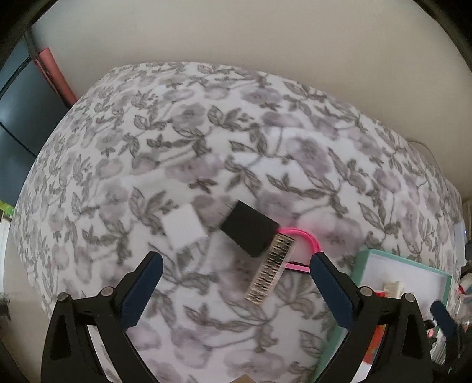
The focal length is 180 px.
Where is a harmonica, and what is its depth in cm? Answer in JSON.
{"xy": [271, 272], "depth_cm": 16.8}
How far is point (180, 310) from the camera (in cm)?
17.8
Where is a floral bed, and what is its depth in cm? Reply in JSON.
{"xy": [206, 141], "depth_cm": 25.5}
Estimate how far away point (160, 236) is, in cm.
21.0
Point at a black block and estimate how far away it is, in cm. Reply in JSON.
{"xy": [249, 230], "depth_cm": 17.9}
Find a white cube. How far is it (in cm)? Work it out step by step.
Location: (183, 228)
Endpoints: (174, 209), (192, 243)
Apparent size = √((192 - 174)² + (243 - 209)²) = 38 px
Real size ≈ 4.2 cm
Depth = focal length · real size / apparent size = 180 · 4.2 / 38 = 19.9 cm
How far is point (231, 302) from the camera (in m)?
0.182
